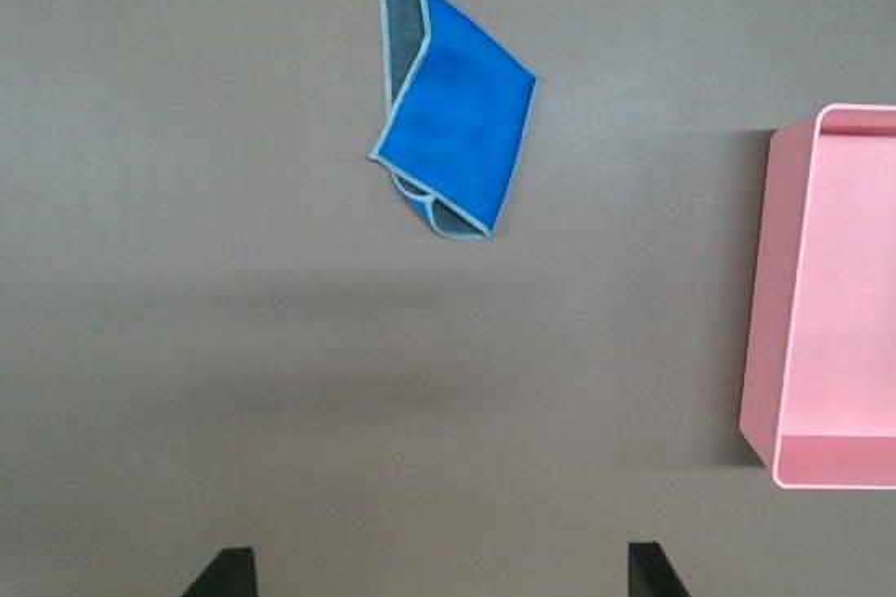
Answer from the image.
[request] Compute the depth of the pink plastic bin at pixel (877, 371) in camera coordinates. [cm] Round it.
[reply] 63
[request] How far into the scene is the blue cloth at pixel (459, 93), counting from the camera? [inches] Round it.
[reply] 22
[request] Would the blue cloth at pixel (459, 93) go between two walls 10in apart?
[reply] yes
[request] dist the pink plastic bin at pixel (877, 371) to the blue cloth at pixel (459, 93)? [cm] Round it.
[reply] 49
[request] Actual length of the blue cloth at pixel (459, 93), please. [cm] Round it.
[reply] 20
